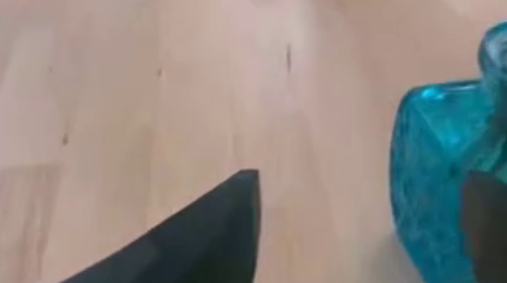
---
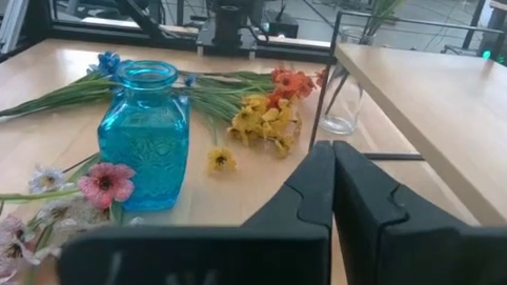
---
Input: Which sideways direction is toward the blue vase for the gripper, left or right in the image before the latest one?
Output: right
